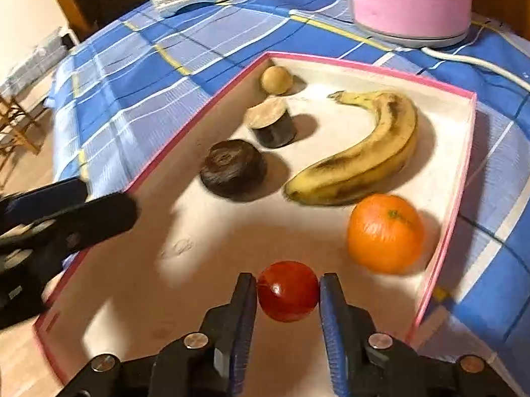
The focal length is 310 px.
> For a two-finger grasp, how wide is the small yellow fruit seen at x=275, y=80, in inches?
1.0
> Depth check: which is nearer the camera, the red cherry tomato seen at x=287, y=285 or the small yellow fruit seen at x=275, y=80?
red cherry tomato
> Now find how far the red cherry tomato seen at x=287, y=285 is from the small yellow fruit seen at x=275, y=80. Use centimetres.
18.6
